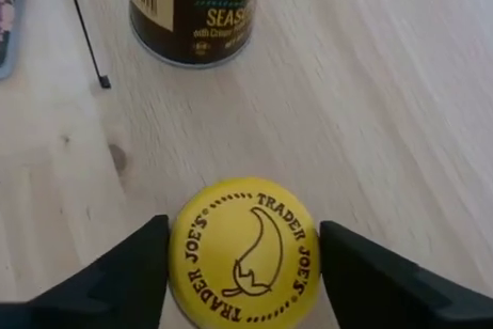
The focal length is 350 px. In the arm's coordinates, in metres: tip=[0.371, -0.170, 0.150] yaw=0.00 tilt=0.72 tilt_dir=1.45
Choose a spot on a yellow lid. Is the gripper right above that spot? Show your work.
Yellow lid: at (243, 261)
Going straight down, the gripper lands at: (247, 234)
Gap right in the image ≈ -0.002 m
Gap up in the image ≈ -0.008 m
Image right, in the arm's axes = (cos(yaw), sin(yaw)) = (cos(0.00), sin(0.00)) = (1.000, 0.000)
Image up, in the arm's axes = (-sin(yaw), cos(yaw)) = (0.000, 1.000)
Move = gap right × image right + gap up × image up = -0.002 × (1.000, 0.000) + (-0.008) × (0.000, 1.000) = (-0.002, -0.008) m
New position = tip + move = (0.371, -0.170) + (-0.002, -0.008) = (0.369, -0.178) m
Length of the move = √((-0.002)² + (-0.008)²) = 0.008 m
Lined up (within 0.02 m)? 0.008 < 0.02, so yes
